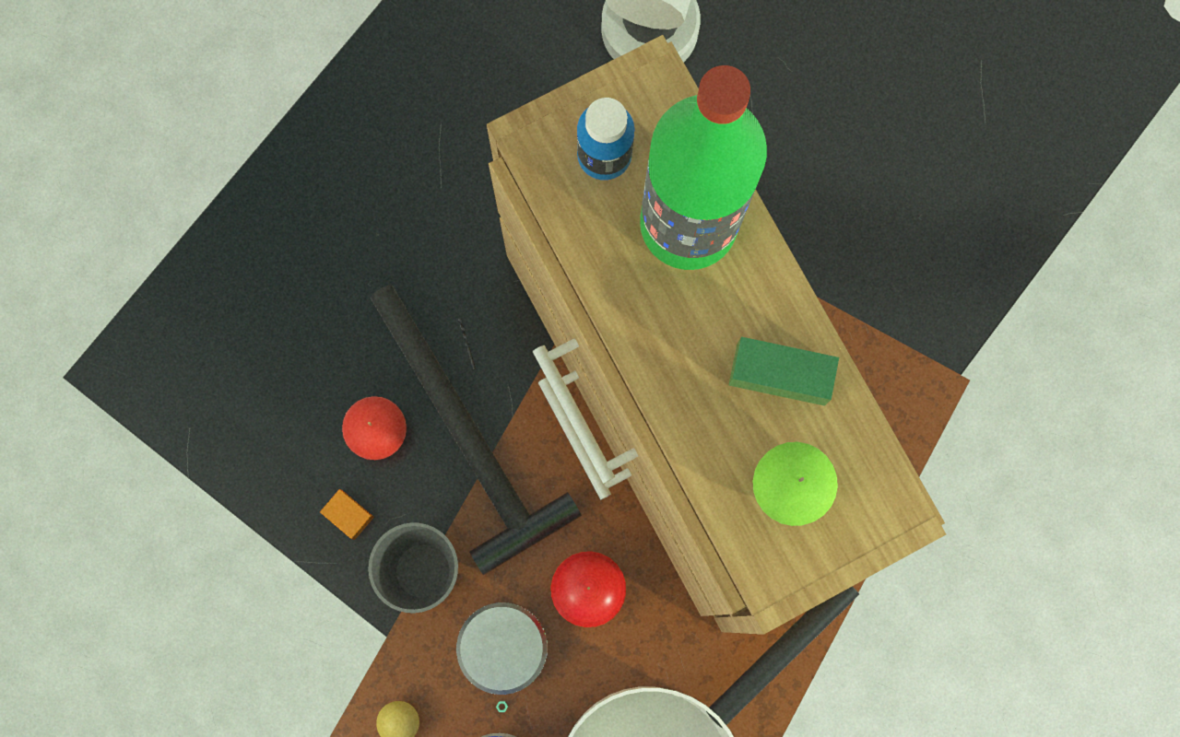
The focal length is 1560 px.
Not the pixel distance, the real one: how far is the spot at column 315, row 186 from the cup at column 413, row 567? Tell me briefly.

About 40 cm, straight-line.

The bottle at column 605, row 139 to the hammer at column 473, row 446, how far? Tell me briefly.

Approximately 46 cm.

Of the spot at column 590, row 659 and the bottle at column 605, row 139, which is a longer way from the camera? Answer in a sentence.

My answer is the spot at column 590, row 659.

What's the depth of the spot at column 382, row 590 in this frame? Tell me briefly.

142 cm, roughly.

The hammer at column 473, row 446 — depth? Answer in a sentence.

It's 150 cm away.

If I'm looking through this camera, how far away is the spot at column 315, row 186? Answer in a sentence.

That's 157 cm.

What is the distance between the camera and the cup at column 413, row 567? Tell me briefly.

150 cm from the camera.

